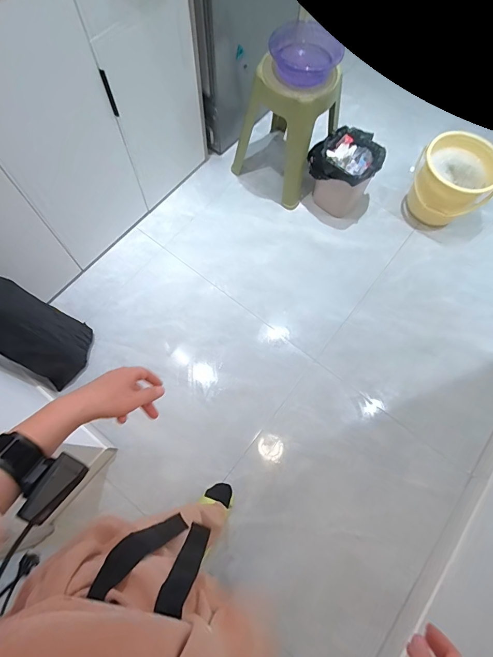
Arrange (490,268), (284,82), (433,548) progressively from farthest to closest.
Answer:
(490,268) → (284,82) → (433,548)

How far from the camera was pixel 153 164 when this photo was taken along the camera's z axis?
1.624 m

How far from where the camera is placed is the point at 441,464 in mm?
1317

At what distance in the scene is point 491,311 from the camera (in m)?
1.503

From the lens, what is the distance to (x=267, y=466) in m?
1.357

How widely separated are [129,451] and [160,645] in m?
1.160

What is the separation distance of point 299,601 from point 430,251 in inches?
58.91

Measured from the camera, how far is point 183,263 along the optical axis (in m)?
1.660

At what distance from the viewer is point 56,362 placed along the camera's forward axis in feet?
4.208

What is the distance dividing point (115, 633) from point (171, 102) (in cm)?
170.8

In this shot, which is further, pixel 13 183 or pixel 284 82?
pixel 284 82

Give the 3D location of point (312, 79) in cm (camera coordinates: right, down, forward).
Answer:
(24.8, -94.4, 138.6)

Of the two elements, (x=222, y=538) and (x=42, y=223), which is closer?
(x=222, y=538)

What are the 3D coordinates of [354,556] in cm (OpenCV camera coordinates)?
(37.5, 79.5, 127.2)

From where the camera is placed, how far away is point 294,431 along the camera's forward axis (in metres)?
1.404

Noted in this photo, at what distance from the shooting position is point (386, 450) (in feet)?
4.517

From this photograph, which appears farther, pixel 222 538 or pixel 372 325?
pixel 372 325

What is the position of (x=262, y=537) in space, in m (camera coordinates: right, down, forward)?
(0.056, 0.739, 1.295)

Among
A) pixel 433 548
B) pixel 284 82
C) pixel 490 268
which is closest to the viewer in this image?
pixel 433 548

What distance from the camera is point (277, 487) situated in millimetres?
1346

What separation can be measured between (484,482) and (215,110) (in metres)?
1.879

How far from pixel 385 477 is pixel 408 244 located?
101.8 centimetres

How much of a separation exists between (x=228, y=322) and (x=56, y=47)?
40.90 inches
